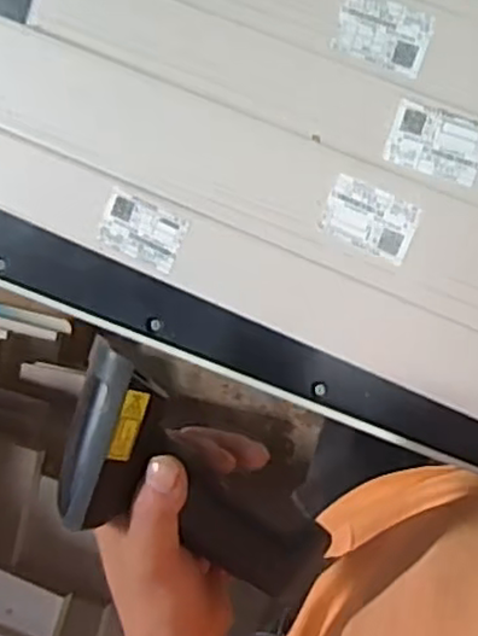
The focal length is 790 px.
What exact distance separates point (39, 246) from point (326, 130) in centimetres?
23.9

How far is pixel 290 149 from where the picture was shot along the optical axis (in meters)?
0.510

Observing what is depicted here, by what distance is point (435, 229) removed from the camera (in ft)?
1.591

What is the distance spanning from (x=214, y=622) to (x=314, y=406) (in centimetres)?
16.3

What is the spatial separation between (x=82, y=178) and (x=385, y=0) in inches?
8.97

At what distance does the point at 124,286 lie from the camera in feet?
1.902

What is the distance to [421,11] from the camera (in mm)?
478

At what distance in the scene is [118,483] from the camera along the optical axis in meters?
0.388

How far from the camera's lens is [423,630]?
380 mm

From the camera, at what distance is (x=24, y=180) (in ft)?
1.854

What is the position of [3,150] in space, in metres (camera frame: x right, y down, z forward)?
(-0.154, -0.111, 0.567)

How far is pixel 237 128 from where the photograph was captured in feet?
1.710

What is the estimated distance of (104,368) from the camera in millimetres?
382

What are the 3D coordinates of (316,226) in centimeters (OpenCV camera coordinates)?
(5.1, -5.8, 50.7)

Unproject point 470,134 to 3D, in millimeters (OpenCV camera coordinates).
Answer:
(141, -111, 472)
